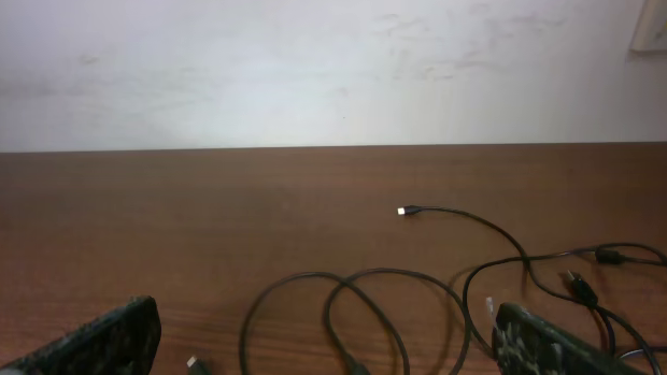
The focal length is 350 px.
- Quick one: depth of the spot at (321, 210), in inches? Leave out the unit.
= 18.0
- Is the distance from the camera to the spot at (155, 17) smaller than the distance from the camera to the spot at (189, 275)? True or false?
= False
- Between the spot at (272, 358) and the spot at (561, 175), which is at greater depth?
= spot at (561, 175)
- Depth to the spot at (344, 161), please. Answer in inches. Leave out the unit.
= 22.8
